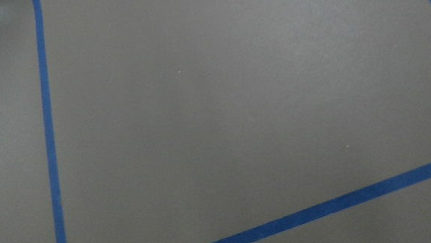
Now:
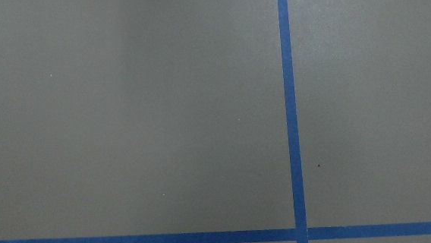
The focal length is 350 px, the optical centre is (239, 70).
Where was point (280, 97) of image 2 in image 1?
[427, 12]
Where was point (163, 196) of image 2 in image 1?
[347, 148]
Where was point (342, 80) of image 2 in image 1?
out of view
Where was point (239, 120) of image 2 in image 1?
[394, 48]
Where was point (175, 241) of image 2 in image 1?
[382, 190]
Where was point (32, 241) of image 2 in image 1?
[220, 242]
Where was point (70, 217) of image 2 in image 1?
[253, 203]
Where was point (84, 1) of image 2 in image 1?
out of view
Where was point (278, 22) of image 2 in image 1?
out of view
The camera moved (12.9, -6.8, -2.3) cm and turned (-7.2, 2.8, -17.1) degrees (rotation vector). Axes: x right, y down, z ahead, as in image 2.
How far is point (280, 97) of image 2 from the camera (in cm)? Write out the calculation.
Same point in image 1: (427, 12)
Lens distortion: small
With the camera's turn undone = (427, 12) rotated by (7.2, -2.8, 17.1) degrees = (424, 24)
Parallax in x = 424 − 280 = 144 px
Pixels from centre = 424 − 239 = 185 px
Depth = (focal length × move right − pixels from centre × move ahead) / parallax = (350 × 12.9 − 185 × (-2.3)) / 144 = (4515 − (-425.5)) / 144 = 4940.5 / 144 = 34.3 cm
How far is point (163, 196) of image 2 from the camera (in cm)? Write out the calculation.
Same point in image 1: (347, 148)
Lens distortion: small
With the camera's turn undone = (347, 148) rotated by (7.2, -2.8, 17.1) degrees = (306, 127)
Parallax in x = 306 − 163 = 143 px
Pixels from centre = 306 − 239 = 67 px
Depth = (focal length × move right − pixels from centre × move ahead) / parallax = (350 × 12.9 − 67 × (-2.3)) / 143 = (4515 − (-154.1)) / 143 = 4669.1 / 143 = 32.7 cm
